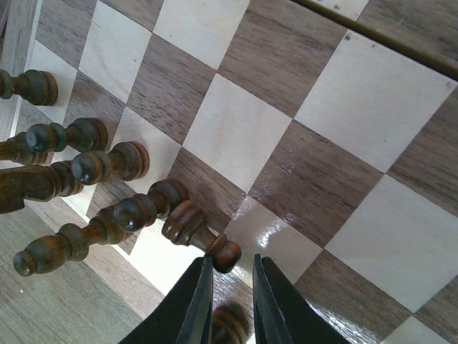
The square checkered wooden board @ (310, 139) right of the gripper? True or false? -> true
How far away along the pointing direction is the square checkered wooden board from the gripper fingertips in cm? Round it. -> 1
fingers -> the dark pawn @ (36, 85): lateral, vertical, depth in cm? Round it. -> left: 9, up: 5, forward: 5
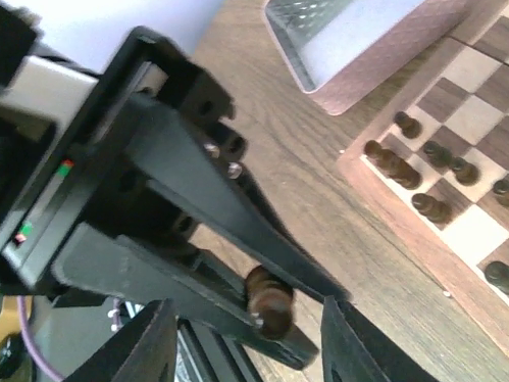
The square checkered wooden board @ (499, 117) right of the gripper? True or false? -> true
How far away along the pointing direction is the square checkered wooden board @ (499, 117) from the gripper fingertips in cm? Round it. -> 20
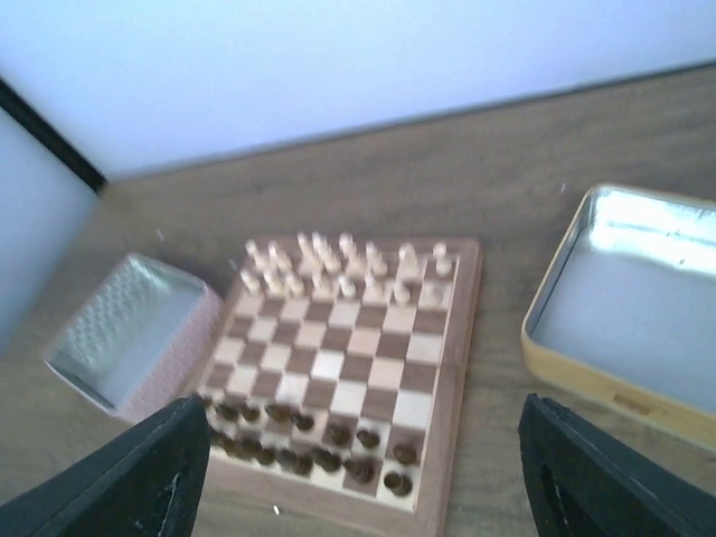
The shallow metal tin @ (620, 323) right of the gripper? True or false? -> true
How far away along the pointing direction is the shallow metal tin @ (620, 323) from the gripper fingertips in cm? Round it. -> 26
